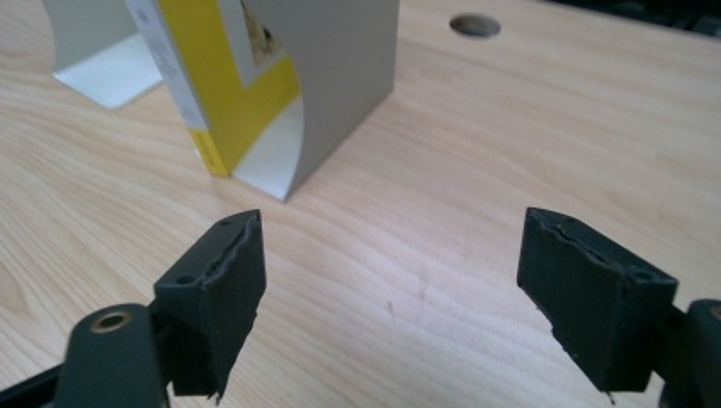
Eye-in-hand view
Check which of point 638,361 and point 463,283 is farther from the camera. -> Point 463,283
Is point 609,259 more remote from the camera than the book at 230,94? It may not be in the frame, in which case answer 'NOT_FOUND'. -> No
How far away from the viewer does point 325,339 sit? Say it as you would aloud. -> Eighteen centimetres
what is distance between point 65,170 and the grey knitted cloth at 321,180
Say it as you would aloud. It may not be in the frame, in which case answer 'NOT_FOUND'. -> NOT_FOUND
